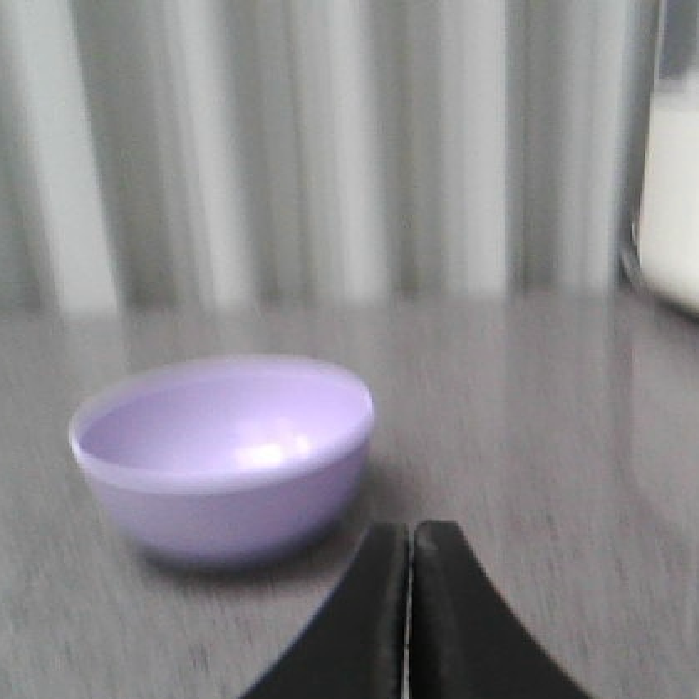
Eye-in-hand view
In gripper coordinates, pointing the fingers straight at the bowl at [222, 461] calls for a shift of 10 centimeters left and 12 centimeters down.
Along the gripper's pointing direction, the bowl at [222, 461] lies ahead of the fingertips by 28 centimeters.
